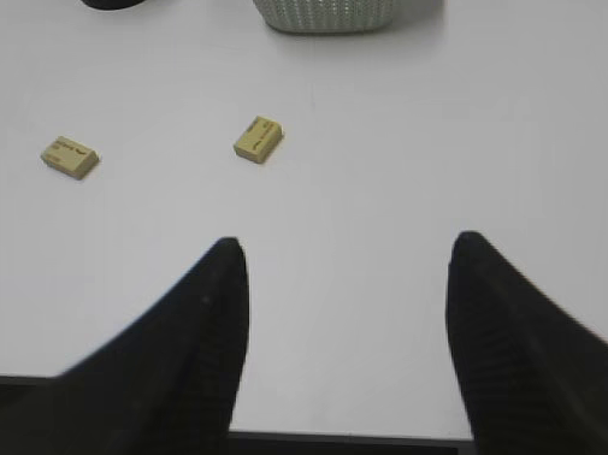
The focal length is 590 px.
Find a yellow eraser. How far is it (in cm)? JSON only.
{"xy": [71, 158], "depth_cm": 40.7}
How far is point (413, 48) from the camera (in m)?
0.48
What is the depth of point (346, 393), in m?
0.32
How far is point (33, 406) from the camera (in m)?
0.07
